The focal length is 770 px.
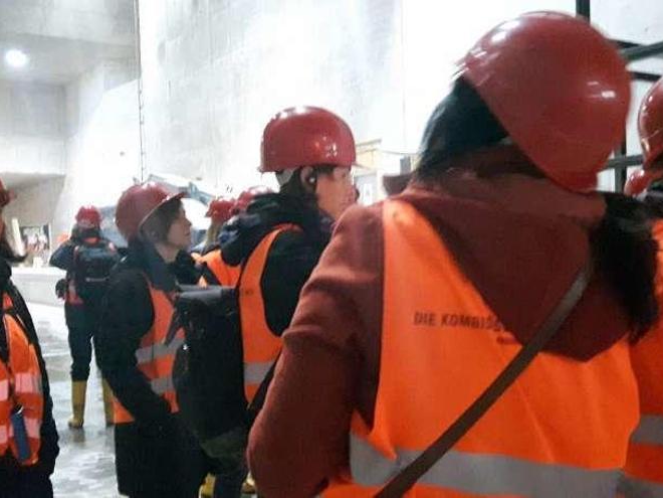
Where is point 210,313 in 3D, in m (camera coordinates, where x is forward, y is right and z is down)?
(2.14, -0.33, 0.18)

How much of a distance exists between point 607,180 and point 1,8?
12.8m

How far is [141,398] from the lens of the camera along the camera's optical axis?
10.1 feet

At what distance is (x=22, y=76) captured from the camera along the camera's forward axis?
18686 mm

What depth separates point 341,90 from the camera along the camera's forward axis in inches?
330

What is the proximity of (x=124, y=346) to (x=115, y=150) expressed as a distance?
45.4ft

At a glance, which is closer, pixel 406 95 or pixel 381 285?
pixel 381 285

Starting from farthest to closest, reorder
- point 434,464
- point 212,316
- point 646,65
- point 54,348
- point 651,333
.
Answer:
point 54,348 > point 646,65 > point 212,316 > point 651,333 > point 434,464

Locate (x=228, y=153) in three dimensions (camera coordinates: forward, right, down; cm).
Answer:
(1054, -139, -130)

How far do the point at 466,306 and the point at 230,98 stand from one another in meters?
9.86

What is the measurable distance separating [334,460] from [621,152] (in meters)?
2.84

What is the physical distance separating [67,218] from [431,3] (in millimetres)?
14276

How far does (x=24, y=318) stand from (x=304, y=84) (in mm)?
6895

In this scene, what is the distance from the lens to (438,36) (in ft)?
21.7

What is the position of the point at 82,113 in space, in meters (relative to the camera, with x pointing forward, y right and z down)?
(18.27, -5.77, -3.16)

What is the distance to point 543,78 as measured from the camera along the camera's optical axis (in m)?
1.05

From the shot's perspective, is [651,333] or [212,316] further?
[212,316]

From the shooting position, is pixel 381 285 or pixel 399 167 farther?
pixel 399 167

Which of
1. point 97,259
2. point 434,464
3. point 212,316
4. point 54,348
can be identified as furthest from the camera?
point 54,348

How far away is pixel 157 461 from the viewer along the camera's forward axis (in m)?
3.14

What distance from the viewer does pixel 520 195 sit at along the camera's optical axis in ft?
3.37

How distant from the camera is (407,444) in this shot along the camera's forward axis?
1.01m

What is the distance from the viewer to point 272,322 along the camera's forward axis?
6.93 ft
